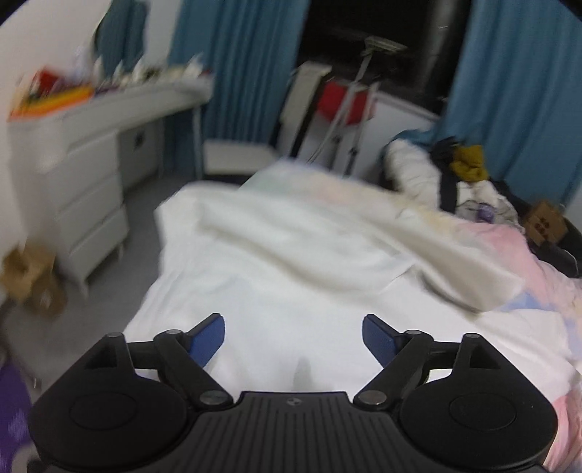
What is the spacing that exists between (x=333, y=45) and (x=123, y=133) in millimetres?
1499

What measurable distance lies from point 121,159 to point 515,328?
2.101m

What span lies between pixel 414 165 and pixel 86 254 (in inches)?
63.41

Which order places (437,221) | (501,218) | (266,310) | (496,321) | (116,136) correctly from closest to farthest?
(266,310)
(496,321)
(437,221)
(116,136)
(501,218)

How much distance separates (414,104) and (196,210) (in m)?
1.684

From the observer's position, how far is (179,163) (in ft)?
6.413

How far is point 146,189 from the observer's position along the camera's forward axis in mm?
1763

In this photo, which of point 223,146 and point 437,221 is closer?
point 437,221

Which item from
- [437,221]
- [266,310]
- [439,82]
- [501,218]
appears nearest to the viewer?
[266,310]

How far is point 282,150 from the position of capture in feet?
5.006

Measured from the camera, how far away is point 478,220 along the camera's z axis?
1.176 metres

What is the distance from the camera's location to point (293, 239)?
446 mm

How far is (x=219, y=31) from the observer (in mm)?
1343

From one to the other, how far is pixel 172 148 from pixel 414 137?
68.72 inches

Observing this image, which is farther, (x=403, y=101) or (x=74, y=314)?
(x=403, y=101)

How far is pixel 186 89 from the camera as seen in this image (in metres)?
1.239

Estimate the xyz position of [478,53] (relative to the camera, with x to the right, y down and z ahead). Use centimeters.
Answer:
(110.0, -119.8, 101.4)

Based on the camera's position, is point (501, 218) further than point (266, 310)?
Yes

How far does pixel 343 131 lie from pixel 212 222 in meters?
1.423

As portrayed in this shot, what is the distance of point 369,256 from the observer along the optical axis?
0.461 m

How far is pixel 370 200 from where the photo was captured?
70.5cm

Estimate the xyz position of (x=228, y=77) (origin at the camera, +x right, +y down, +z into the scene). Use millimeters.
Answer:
(-449, -1181, 1522)

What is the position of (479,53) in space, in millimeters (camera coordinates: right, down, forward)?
(1117, -1207, 1017)
